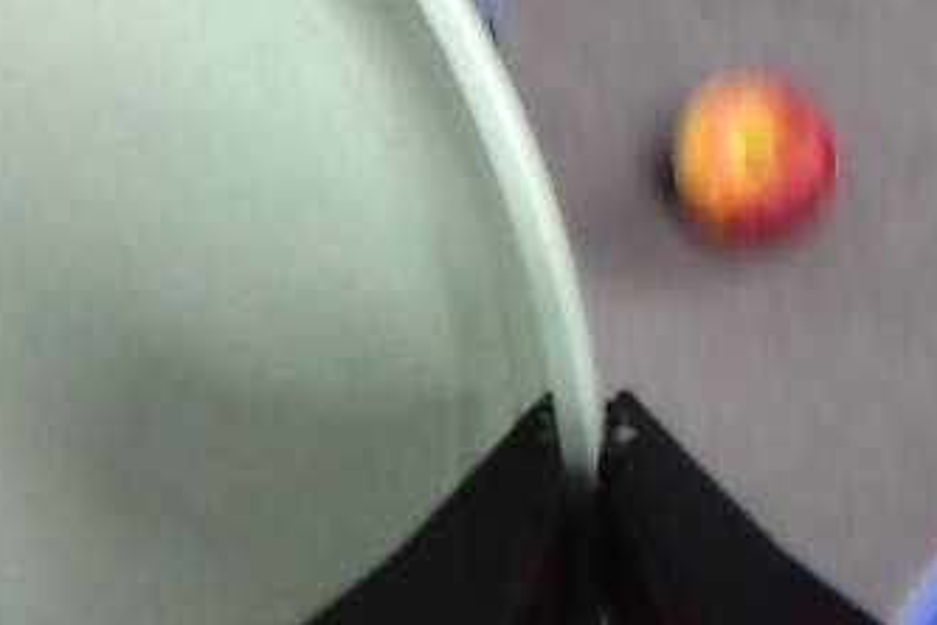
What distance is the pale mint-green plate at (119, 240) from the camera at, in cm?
16.1 cm

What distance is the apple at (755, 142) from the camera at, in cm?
59.0 cm

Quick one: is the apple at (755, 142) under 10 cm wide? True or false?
true

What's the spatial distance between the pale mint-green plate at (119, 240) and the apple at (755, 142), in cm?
45.1 cm

